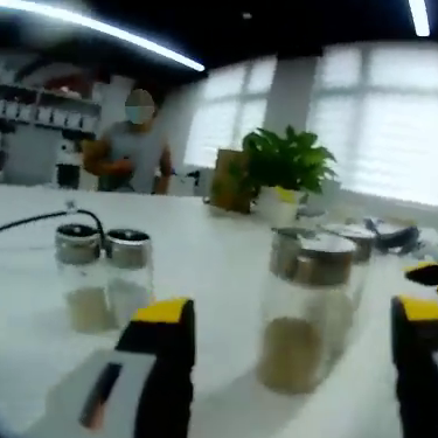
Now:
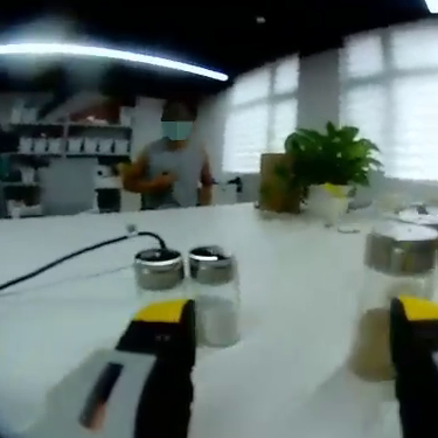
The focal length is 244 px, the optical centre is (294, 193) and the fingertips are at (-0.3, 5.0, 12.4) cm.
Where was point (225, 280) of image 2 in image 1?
[139, 265]
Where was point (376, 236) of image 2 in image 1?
[286, 242]
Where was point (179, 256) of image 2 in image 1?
[96, 234]
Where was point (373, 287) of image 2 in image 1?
[278, 296]
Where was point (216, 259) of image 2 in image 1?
[131, 243]
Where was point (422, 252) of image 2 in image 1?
[331, 265]
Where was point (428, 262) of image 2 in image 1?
[338, 276]
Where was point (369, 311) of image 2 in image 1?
[276, 320]
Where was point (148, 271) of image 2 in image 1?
[66, 245]
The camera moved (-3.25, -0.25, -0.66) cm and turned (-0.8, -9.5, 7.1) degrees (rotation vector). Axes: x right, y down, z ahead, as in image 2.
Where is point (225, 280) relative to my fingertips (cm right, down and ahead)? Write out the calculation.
In image 1: (139, 265)
Lens distortion: too large to triangulate
Depth: about 18.5 cm
Right of the camera: about -5.7 cm
Down from the camera: about 7.2 cm
Offset = (right, down, depth) - fingertips = (-5.7, 7.2, 18.5) - (-0.3, 5.0, 12.4) = (-5.4, 2.2, 6.1) cm
If I closed now, would that point be between the fingertips? no
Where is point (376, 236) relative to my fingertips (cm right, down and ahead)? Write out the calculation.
In image 1: (286, 242)
Lens distortion: too large to triangulate
Depth: about 15.3 cm
Right of the camera: about 5.5 cm
Down from the camera: about 2.9 cm
Offset = (right, down, depth) - fingertips = (5.5, 2.9, 15.3) - (-0.3, 5.0, 12.4) = (5.8, -2.1, 2.9) cm
If I closed now, would that point be between the fingertips? no
